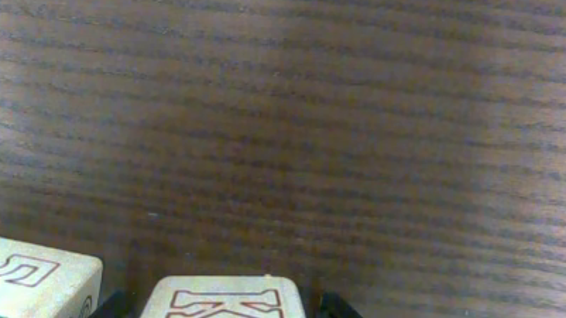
**Question:** I'd like to know the distance between the surface at <398, 160> and the surface at <466, 161>.
**Answer:** 0.014 m.

**Question:** Compute the depth of the surface at <466, 161> in camera coordinates.
**Answer:** 0.098 m.

**Question:** What distance is the surface at <508, 19> from the camera at?
**Answer:** 0.096 m.

**Question:** Compute the depth of the surface at <155, 249> in camera coordinates.
**Answer:** 0.095 m.

**Question:** What's the depth of the surface at <167, 274> in this frame?
**Answer:** 0.095 m.

**Question:** Could you work out the distance between the surface at <201, 313> and the surface at <508, 19>?
**Answer:** 0.081 m.

